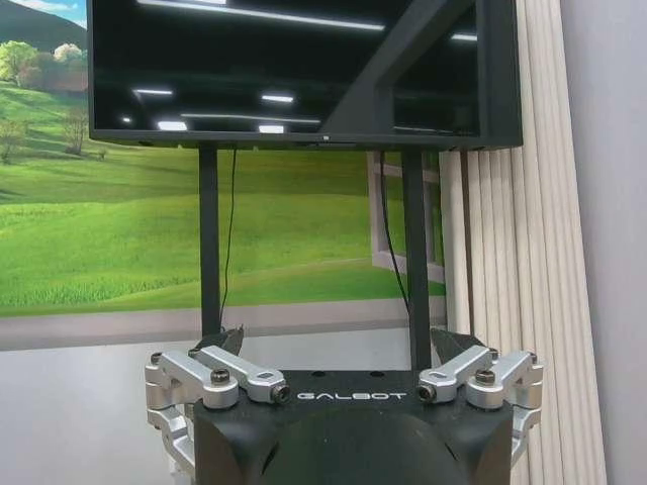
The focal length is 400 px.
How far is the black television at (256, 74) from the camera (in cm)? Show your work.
Physical size ≈ 95.5 cm
Opposite edges: (90, 74), (518, 74)
Apparent size = 518 - 90 = 428 px
Depth = focal length · physical size / apparent size = 400 · 95.5 / 428 = 89.3 cm
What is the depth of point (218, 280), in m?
0.930
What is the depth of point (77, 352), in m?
1.017
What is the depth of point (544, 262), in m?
1.025
